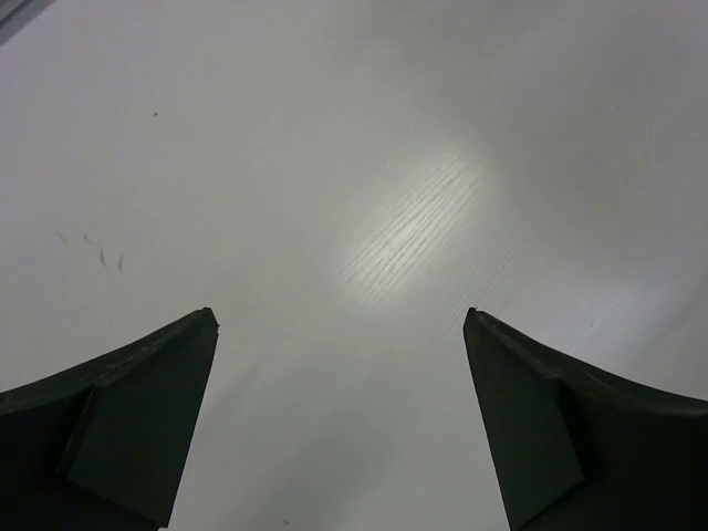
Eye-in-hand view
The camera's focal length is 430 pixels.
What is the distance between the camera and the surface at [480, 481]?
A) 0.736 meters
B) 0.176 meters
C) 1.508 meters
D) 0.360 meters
D
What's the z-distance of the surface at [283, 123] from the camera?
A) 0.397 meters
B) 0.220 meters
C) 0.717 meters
A
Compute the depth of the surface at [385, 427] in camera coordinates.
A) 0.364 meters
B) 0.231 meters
A
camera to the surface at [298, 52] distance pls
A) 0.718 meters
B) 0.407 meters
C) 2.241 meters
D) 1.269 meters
B
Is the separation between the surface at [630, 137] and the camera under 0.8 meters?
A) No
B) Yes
B
